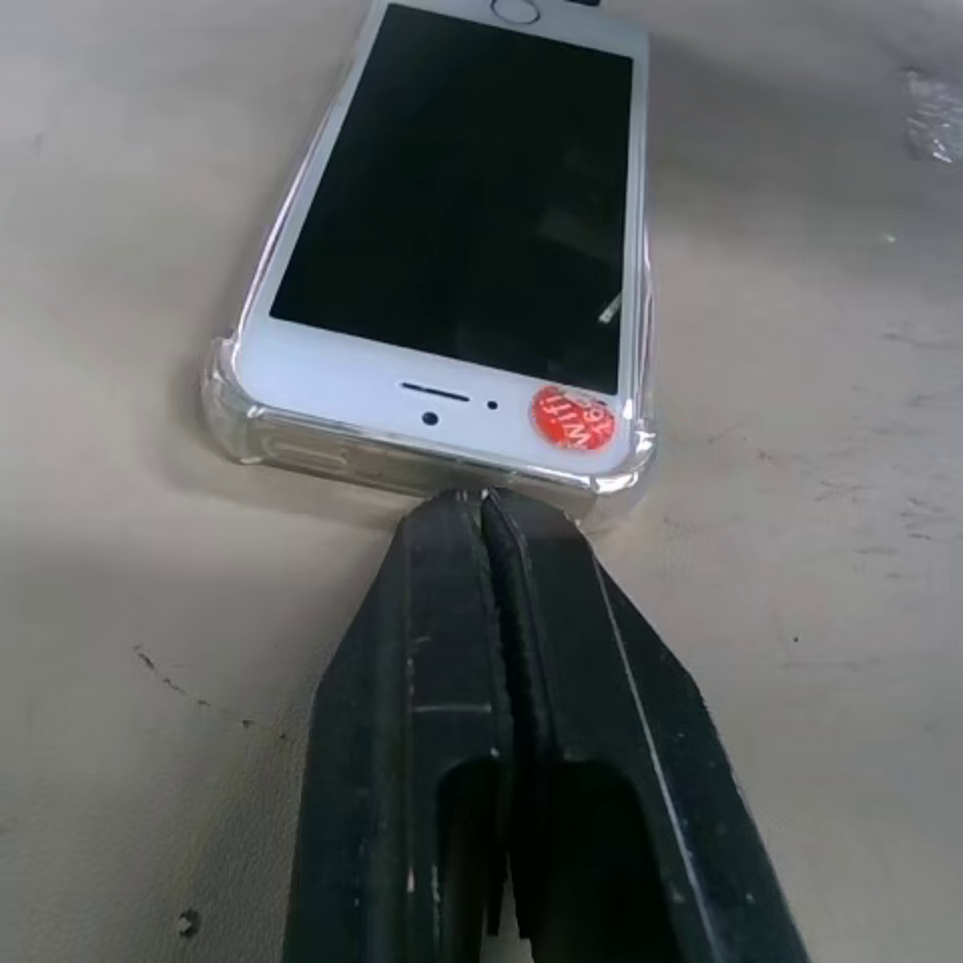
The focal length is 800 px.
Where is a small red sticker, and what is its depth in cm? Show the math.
Pixel: (574, 420)
Opposite edges: (533, 407), (612, 437)
Apparent span = sqrt((612 - 533)^2 + (437 - 407)^2) = 85 px
True span: about 1.1 cm
Depth = focal length * true span / apparent span = 800 * 1.1 / 85 = 10.4 cm
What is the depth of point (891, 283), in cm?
14.4
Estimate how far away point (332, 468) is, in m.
0.106
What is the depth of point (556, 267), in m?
0.124
